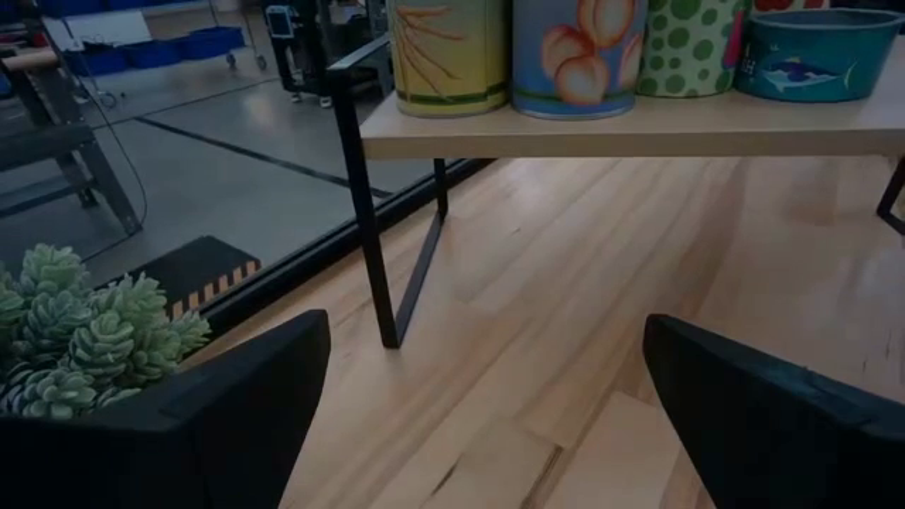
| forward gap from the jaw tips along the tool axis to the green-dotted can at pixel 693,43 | 0.158 m. |
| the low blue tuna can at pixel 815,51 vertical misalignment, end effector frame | 0.074 m up. |
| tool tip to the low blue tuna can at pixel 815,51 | 0.223 m. |
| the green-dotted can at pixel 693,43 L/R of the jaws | Right. |
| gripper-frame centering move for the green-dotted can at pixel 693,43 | 0.110 m right, 0.080 m up. |
